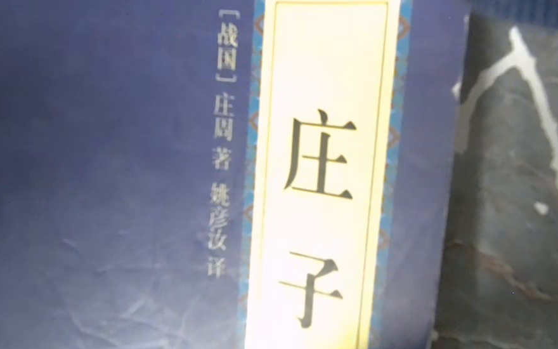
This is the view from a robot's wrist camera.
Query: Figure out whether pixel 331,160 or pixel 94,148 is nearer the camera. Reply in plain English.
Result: Pixel 331,160 is closer to the camera.
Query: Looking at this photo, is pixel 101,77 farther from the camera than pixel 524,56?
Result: yes
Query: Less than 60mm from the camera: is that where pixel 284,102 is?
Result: no
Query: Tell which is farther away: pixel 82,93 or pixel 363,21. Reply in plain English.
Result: Pixel 82,93, by depth.
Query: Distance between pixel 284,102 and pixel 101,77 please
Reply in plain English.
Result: I'd say 48mm.
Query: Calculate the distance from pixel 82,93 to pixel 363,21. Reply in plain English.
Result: Roughly 73mm.
